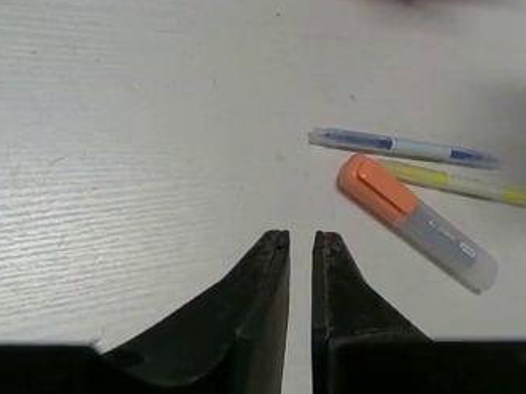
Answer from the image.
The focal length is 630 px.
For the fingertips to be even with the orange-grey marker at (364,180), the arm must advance 0.138 m.
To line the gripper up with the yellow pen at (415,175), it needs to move 0.061 m to the right.
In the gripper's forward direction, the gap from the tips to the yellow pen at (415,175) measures 0.162 m.
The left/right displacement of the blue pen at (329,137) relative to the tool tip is 0.008 m to the right.
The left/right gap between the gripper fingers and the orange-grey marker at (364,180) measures 0.027 m to the right.
